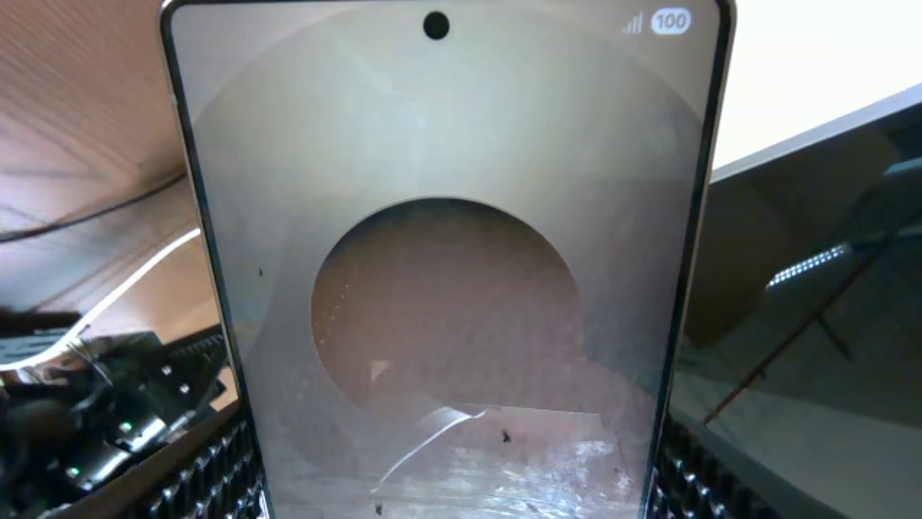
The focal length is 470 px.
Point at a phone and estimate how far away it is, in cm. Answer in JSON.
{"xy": [450, 149], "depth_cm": 7.5}
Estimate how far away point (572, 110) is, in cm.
7.2
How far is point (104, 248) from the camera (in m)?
0.527
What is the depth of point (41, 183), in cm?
36.8
